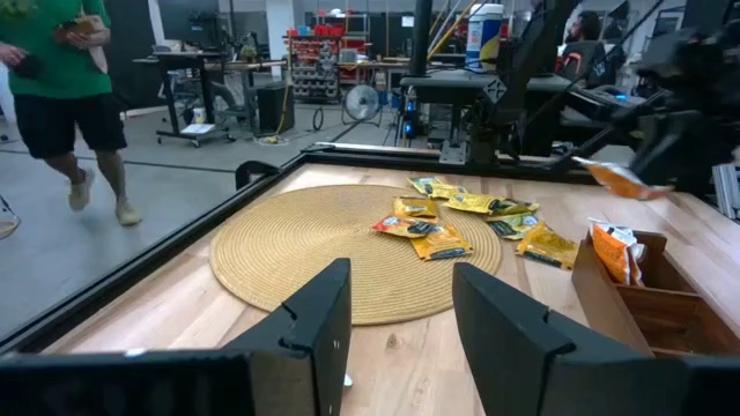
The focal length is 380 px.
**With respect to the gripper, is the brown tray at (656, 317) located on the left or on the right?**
Right

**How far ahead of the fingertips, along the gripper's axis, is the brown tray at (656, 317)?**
16.9 cm

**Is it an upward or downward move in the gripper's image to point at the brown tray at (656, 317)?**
Down

